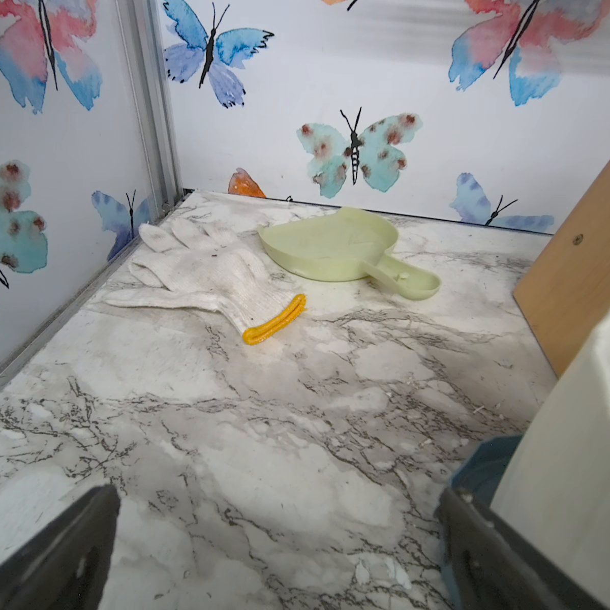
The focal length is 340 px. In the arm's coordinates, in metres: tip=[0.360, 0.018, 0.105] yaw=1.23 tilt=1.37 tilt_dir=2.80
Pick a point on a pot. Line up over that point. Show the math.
Pot: pixel (609, 402)
Going straight down, the gripper lands at: (270, 609)
Gap right in the image: about 0.087 m
Gap up in the image: about 0.013 m
Image right, in the arm's axes = (cos(yaw), sin(yaw)) = (cos(1.23), sin(1.23)) = (0.334, 0.942)
Image up, in the arm's axes = (-sin(yaw), cos(yaw)) = (-0.942, 0.334)
Move = gap right * image right + gap up * image up = 0.087 * (0.334, 0.942) + 0.013 * (-0.942, 0.334) = (0.017, 0.086) m
Target = tip + move = (0.360, 0.018) + (0.017, 0.086) = (0.377, 0.104) m
Distance to move = sqrt(0.017^2 + 0.086^2) = 0.088 m
Lined up before the move (within 0.02 m)? 0.088 >= 0.02, so no
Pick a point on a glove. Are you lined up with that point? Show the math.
Glove: pixel (208, 275)
Going straight down, the gripper lands at: (270, 609)
Gap right in the image: about -0.060 m
Gap up in the image: about 0.215 m
Image right, in the arm's axes = (cos(yaw), sin(yaw)) = (cos(1.23), sin(1.23)) = (0.334, 0.942)
Image up, in the arm's axes = (-sin(yaw), cos(yaw)) = (-0.942, 0.334)
Move = gap right * image right + gap up * image up = -0.060 * (0.334, 0.942) + 0.215 * (-0.942, 0.334) = (-0.223, 0.015) m
Target = tip + move = (0.360, 0.018) + (-0.223, 0.015) = (0.137, 0.033) m
Distance to move = sqrt((-0.223)^2 + 0.015^2) = 0.224 m
Lined up (within 0.02 m)? 0.224 >= 0.02, so no
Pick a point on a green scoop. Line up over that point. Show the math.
Green scoop: pixel (335, 245)
Going straight down, the gripper lands at: (270, 609)
Gap right in the image: about 0.066 m
Gap up in the image: about 0.296 m
Image right, in the arm's axes = (cos(yaw), sin(yaw)) = (cos(1.23), sin(1.23)) = (0.334, 0.942)
Image up, in the arm's axes = (-sin(yaw), cos(yaw)) = (-0.942, 0.334)
Move = gap right * image right + gap up * image up = 0.066 * (0.334, 0.942) + 0.296 * (-0.942, 0.334) = (-0.257, 0.161) m
Target = tip + move = (0.360, 0.018) + (-0.257, 0.161) = (0.103, 0.179) m
Distance to move = sqrt((-0.257)^2 + 0.161^2) = 0.303 m
Lined up before the move (within 0.02 m)? 0.303 >= 0.02, so no
